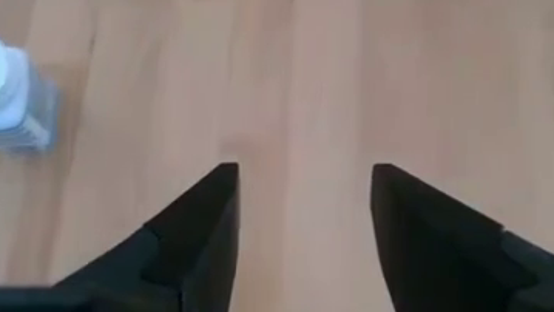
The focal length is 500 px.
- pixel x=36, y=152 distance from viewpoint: 32.1 cm
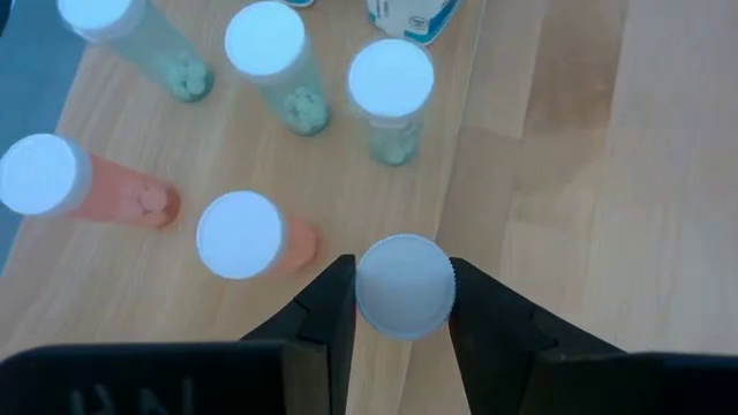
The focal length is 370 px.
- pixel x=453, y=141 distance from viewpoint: 17.3 cm
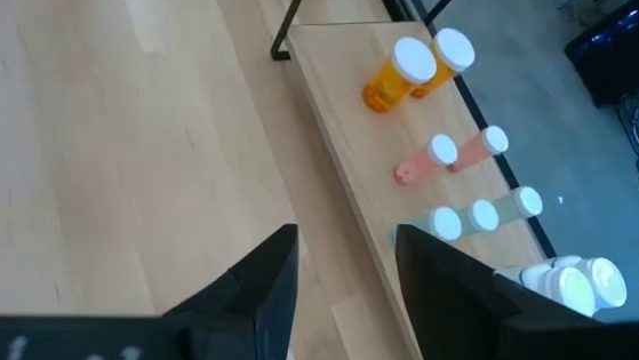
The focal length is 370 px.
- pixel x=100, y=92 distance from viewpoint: 32.3 cm
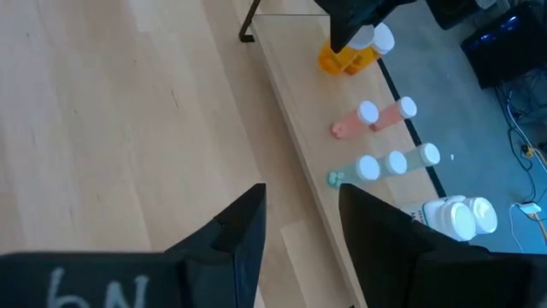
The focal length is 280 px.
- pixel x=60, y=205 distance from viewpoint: 26.0 cm
